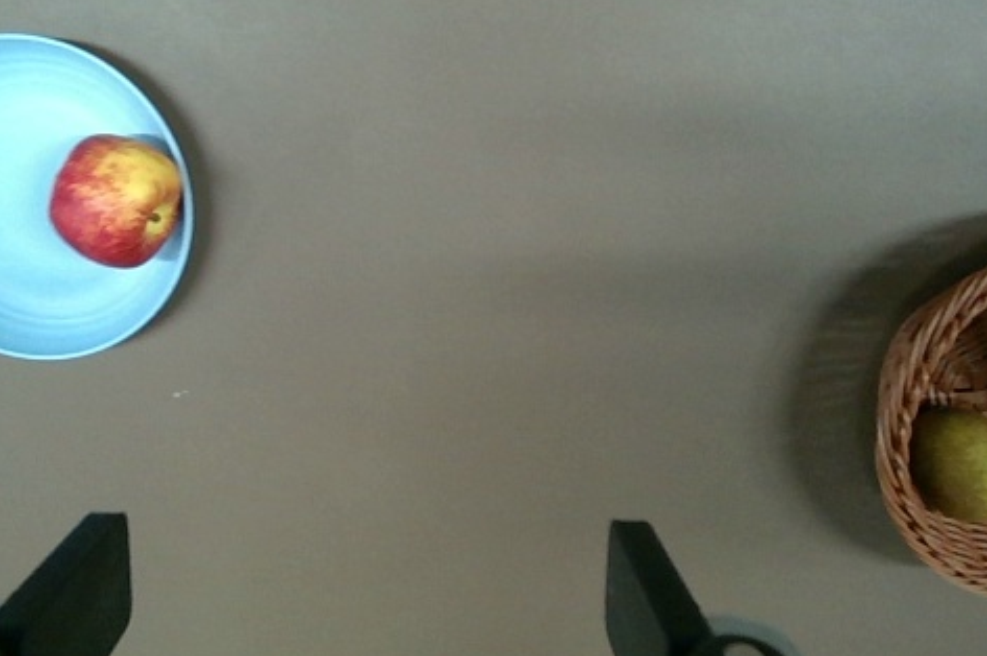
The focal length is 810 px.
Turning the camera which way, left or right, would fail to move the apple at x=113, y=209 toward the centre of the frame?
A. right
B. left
A. right
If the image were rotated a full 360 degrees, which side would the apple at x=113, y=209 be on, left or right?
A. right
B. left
B. left
